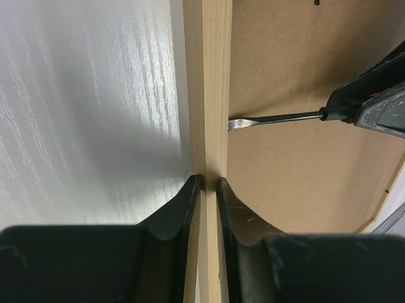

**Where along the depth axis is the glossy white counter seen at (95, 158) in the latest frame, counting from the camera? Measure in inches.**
4.3 inches

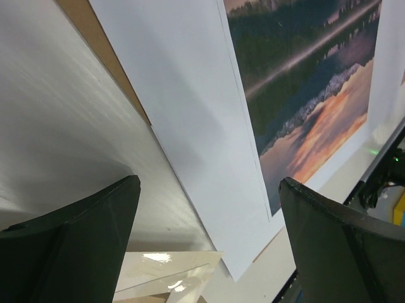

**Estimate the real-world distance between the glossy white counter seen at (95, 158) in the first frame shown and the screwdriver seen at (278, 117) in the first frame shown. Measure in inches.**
4.2 inches

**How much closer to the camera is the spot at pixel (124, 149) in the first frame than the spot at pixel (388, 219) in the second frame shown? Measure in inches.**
23.4 inches

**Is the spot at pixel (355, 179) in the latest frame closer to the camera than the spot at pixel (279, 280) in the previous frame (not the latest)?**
No

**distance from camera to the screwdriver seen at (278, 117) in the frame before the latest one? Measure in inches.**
6.1 inches

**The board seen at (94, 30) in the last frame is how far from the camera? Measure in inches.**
4.3 inches

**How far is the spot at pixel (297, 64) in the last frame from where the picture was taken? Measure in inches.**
8.0 inches

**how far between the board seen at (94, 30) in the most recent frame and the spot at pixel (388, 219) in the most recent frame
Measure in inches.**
34.3 inches

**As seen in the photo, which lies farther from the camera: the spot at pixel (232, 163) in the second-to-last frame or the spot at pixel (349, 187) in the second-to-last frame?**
The spot at pixel (349, 187) in the second-to-last frame

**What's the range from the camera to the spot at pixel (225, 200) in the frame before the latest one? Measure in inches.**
4.0 inches

